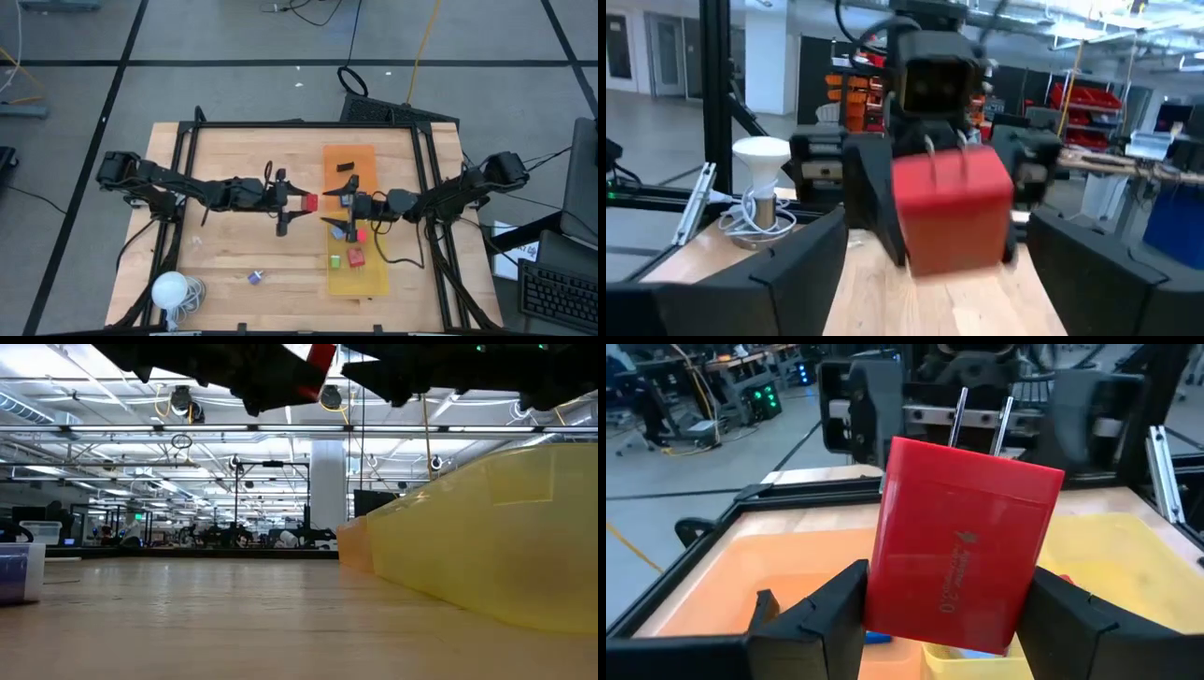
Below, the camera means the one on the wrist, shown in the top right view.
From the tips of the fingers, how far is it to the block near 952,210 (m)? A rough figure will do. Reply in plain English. Measured at the fingertips, my distance to the block near 952,210 is 0.01 m.
